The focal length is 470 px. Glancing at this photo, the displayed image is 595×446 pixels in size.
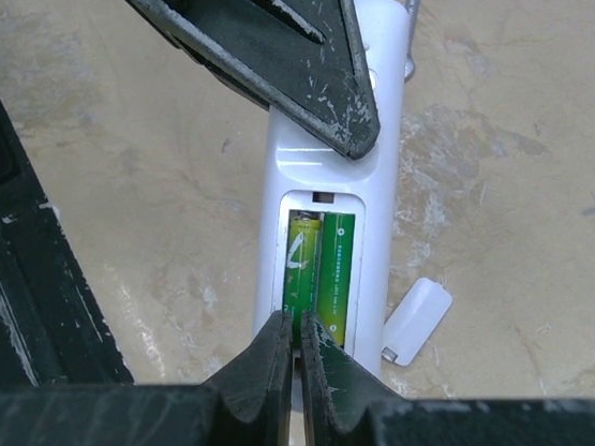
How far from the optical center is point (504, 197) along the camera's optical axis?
1.093 ft

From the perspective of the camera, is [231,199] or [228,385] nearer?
[228,385]

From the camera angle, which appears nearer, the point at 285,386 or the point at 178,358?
the point at 285,386

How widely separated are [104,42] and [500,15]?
337 mm

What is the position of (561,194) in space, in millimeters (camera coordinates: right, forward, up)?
(189, 330, 20)

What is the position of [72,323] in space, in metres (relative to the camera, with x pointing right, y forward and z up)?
(-0.162, 0.333, -0.072)

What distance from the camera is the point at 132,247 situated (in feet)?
1.138

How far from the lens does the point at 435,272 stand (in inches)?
12.61

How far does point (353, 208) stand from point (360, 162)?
15mm

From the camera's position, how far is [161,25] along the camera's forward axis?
0.459 ft

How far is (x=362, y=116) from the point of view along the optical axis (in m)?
0.139

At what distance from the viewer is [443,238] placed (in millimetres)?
327

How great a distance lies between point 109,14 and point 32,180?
0.165 meters

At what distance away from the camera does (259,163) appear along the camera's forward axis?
0.359 metres

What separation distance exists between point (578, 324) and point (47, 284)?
0.375m

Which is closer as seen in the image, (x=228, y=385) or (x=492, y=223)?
(x=228, y=385)

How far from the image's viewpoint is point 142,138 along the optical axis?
1.235 feet

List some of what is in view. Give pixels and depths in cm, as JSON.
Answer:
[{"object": "white remote control", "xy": [310, 174], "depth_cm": 14.8}, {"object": "bench", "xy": [568, 243], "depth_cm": 31.8}]
